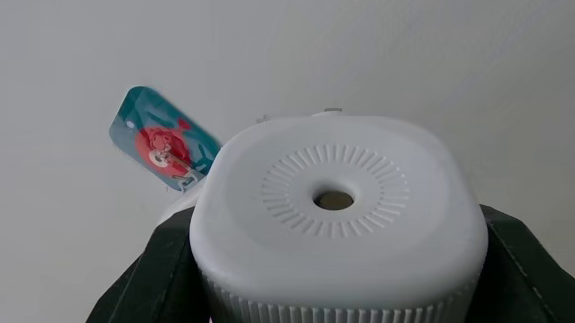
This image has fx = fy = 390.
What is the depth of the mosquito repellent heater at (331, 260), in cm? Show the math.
Physical size ≈ 5.0 cm
Edges: (193, 253), (480, 268)
Size in the image = √((480 − 193)² + (268 − 253)²) = 287 px
Depth = focal length × physical size ÷ size in the image = 390 × 5.0 ÷ 287 = 6.8 cm
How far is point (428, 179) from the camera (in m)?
0.077
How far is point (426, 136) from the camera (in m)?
0.088
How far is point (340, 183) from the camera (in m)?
0.081
